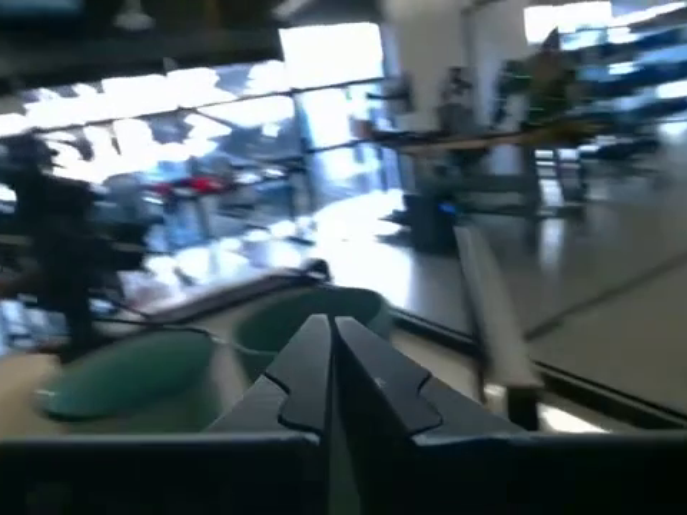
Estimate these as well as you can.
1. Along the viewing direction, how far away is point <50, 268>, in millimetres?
536
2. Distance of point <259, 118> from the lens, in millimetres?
4091
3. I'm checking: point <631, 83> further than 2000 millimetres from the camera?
yes
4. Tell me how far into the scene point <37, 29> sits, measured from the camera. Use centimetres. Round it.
349
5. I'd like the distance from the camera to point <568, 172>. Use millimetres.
3412
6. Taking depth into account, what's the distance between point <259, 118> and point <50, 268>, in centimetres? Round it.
379
